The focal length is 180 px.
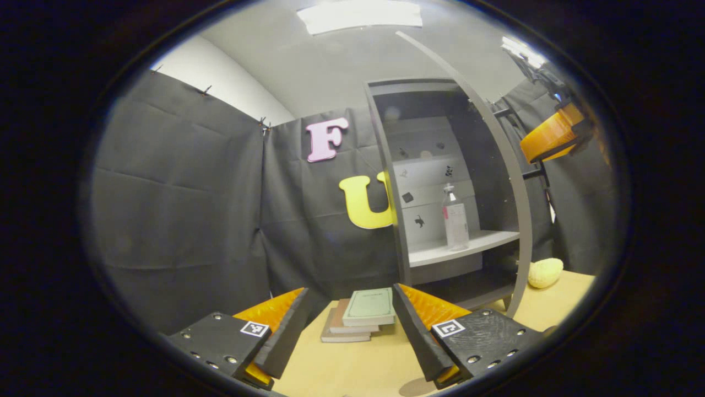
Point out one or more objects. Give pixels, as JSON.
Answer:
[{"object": "cabinet", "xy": [385, 165]}]

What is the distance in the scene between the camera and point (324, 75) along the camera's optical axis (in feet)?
5.642

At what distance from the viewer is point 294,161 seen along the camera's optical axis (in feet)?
3.553

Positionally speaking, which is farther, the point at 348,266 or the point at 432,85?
the point at 348,266

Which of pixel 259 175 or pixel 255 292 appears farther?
pixel 259 175

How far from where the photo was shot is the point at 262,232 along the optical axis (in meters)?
1.002

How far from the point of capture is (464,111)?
0.525 meters

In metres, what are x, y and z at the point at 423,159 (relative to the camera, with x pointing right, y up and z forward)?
(0.324, 0.211, 0.723)

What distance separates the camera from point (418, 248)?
0.561 m

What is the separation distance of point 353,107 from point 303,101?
1.614 m

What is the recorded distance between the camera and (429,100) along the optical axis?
1.809 ft

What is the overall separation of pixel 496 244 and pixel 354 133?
3.396 feet

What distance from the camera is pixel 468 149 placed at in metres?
0.613

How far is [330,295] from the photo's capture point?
882 mm

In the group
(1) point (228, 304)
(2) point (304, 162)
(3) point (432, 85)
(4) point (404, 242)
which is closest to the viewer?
(4) point (404, 242)

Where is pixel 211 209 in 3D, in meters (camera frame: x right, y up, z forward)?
(-0.696, -0.049, 0.676)

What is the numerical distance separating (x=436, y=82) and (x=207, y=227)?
1.219 metres

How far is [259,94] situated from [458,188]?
2.327 metres
